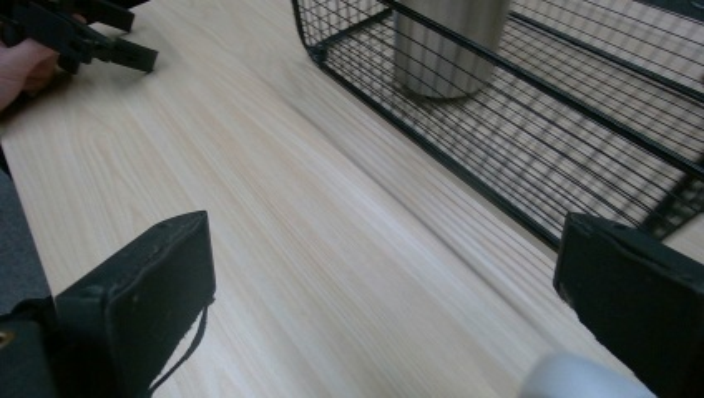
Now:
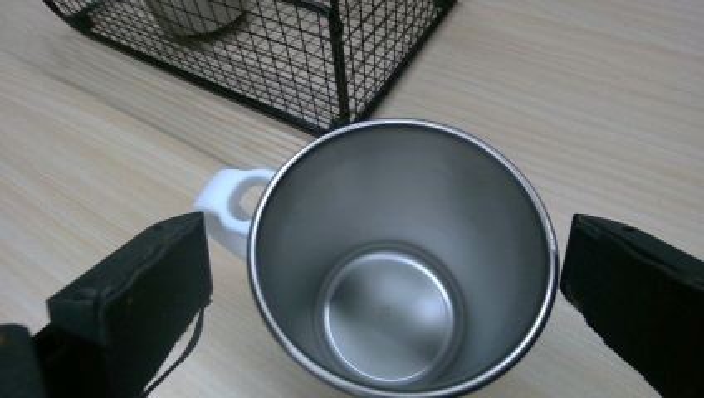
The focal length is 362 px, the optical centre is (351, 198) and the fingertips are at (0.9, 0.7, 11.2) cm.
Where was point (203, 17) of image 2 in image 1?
[448, 81]
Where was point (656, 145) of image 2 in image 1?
out of view
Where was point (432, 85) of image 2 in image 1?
out of view
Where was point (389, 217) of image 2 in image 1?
out of view
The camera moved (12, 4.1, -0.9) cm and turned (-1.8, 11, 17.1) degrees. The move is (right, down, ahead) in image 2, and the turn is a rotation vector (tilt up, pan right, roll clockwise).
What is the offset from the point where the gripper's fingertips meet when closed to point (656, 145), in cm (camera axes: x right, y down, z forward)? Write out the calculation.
Same point in image 1: out of view, so can't triangulate
Estimated depth ≈ 23.5 cm
Right of the camera ≈ 20.0 cm
Down from the camera ≈ -3.5 cm
From the fingertips = (right, down, depth) − fingertips = (20.0, -3.5, 23.5) − (0.9, 0.7, 11.2) = (19.1, -4.2, 12.3) cm
Between the fingers? no
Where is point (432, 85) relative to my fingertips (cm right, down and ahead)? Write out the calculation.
Same point in image 1: out of view, so can't triangulate
Estimated depth ≈ 27.6 cm
Right of the camera = (x − centre x) × depth ÷ focal length = (432 − 351) × 27.6 ÷ 362 = 6.2 cm
Down from the camera = (y − centre y) × depth ÷ focal length = (85 − 198) × 27.6 ÷ 362 = -8.6 cm
From the fingertips = (right, down, depth) − fingertips = (6.2, -8.6, 27.6) − (0.9, 0.7, 11.2) = (5.3, -9.3, 16.4) cm
Between the fingers? no
